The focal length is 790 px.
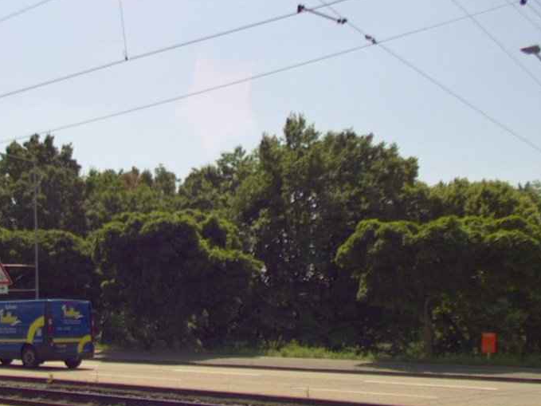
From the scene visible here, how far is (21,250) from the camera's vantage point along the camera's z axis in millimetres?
35771

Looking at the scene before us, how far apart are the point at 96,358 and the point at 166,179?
36.3 metres

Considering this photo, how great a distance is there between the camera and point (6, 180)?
50.0 m

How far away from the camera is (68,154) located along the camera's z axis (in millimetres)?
50936

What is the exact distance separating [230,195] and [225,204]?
182 centimetres

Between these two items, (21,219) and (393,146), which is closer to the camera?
(21,219)

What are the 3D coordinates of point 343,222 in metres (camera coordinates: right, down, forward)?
(3.85, 1.14, 45.23)

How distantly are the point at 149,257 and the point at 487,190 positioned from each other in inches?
839

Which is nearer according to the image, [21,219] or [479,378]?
[479,378]

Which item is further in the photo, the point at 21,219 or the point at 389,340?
the point at 389,340

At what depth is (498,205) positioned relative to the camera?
43.7 metres

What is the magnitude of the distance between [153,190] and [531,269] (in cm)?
3755

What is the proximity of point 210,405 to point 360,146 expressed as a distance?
118 ft

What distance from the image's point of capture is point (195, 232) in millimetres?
29816

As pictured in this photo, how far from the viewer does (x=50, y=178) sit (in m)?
45.2

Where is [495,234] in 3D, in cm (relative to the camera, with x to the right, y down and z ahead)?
(650, 98, 2518)

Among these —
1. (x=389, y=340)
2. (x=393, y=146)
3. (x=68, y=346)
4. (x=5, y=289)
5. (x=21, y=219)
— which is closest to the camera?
(x=68, y=346)

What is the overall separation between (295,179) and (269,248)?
5.18 meters

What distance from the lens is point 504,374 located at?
21.9 meters

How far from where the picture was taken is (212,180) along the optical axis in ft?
168

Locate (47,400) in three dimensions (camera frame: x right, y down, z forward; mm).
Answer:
(-4063, 3500, 13897)

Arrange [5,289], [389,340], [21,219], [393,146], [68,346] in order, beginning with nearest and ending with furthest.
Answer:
[68,346], [5,289], [21,219], [389,340], [393,146]

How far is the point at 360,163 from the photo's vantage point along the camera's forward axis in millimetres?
47613
